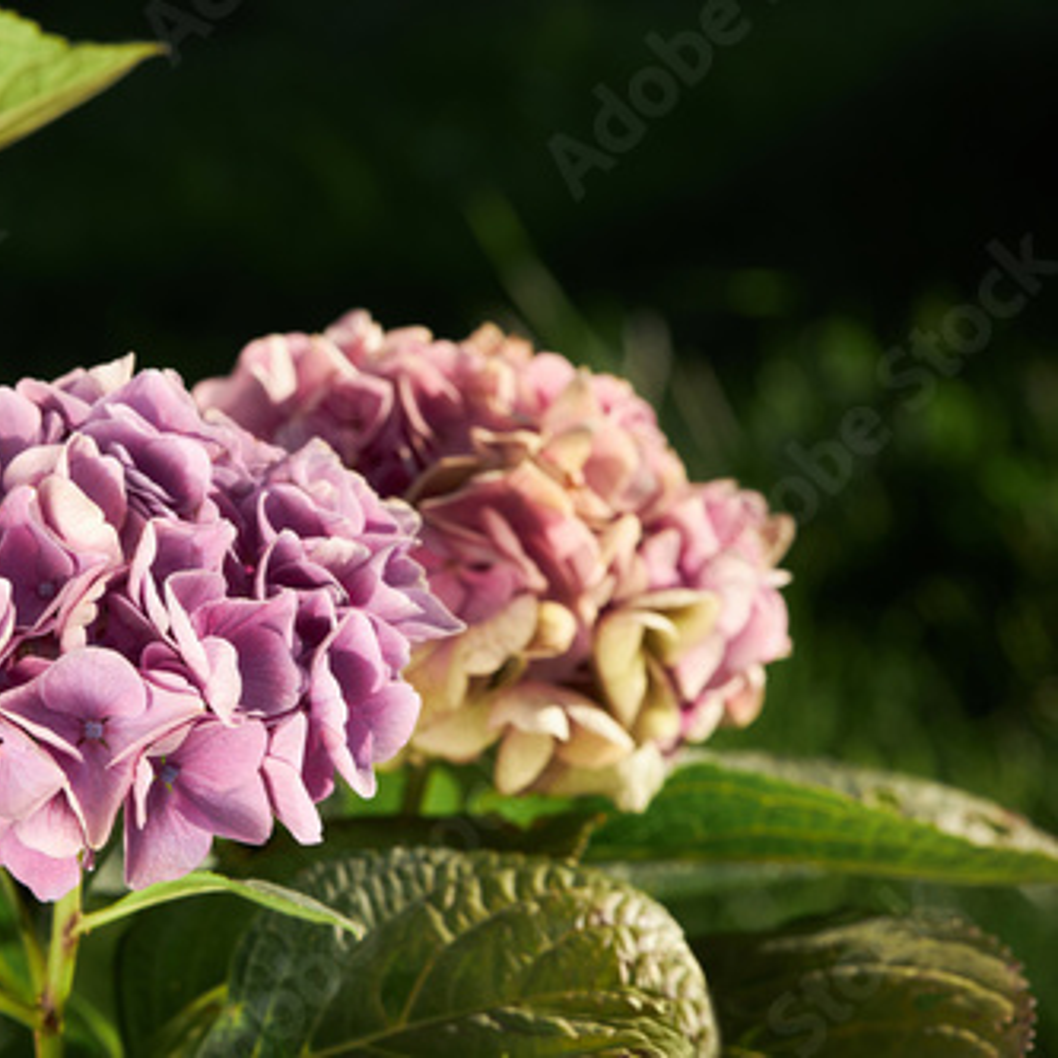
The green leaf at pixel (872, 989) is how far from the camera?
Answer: Around 64.0 cm
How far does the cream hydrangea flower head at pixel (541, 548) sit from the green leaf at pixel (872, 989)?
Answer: Around 12.1 cm
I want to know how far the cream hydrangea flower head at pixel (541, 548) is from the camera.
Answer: Around 64.8 cm
